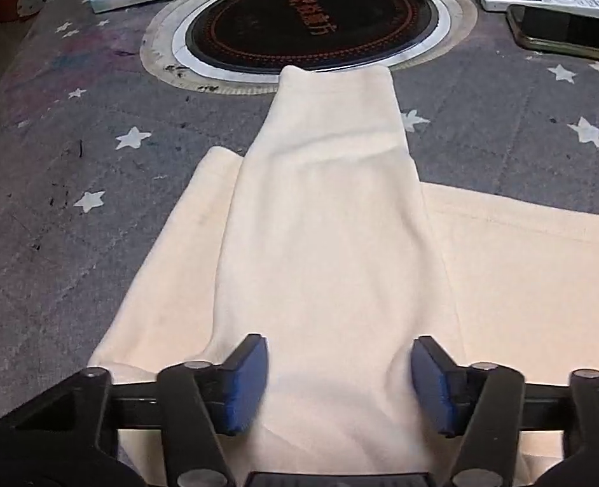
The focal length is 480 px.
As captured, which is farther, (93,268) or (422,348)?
(93,268)

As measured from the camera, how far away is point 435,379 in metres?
0.111

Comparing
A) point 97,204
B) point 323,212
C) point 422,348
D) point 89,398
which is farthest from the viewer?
point 97,204

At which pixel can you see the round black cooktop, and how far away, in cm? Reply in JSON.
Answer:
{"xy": [311, 20], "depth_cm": 40.0}

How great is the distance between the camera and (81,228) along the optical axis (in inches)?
10.06

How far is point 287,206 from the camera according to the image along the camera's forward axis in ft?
0.743

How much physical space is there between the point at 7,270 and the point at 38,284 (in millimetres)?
33

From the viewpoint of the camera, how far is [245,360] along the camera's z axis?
12.3cm

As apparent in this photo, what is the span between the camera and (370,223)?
21.3cm

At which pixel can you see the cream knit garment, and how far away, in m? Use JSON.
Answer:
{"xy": [338, 242], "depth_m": 0.207}

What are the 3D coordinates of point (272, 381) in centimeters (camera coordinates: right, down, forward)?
(-1.0, 4.9, 16.4)

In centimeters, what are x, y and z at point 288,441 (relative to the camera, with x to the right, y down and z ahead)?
(-0.5, 6.7, 15.0)

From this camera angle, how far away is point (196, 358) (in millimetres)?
177

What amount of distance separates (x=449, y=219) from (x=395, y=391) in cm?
9.7

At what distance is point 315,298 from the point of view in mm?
186

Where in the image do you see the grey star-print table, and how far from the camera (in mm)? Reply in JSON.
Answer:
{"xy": [39, 178], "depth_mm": 294}

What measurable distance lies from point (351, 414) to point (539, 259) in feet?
0.373

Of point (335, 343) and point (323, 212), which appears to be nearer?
point (335, 343)

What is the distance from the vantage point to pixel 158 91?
343 millimetres

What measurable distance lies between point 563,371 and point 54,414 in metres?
0.172
